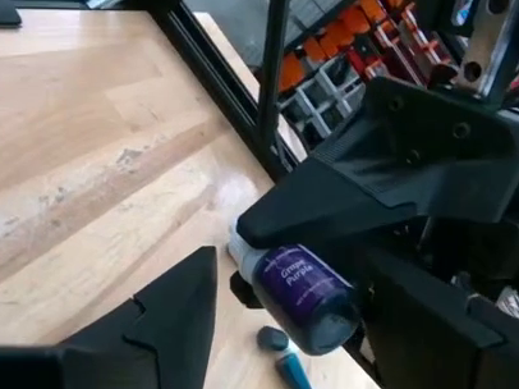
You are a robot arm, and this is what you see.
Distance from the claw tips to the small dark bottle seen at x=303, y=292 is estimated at 0.6 in.
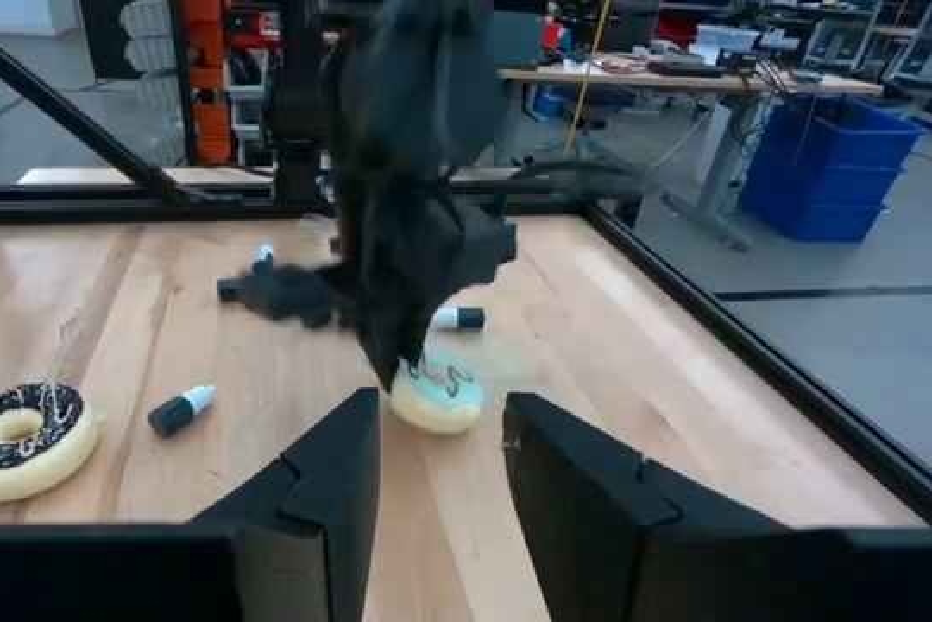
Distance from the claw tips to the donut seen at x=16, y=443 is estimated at 12.3 in.
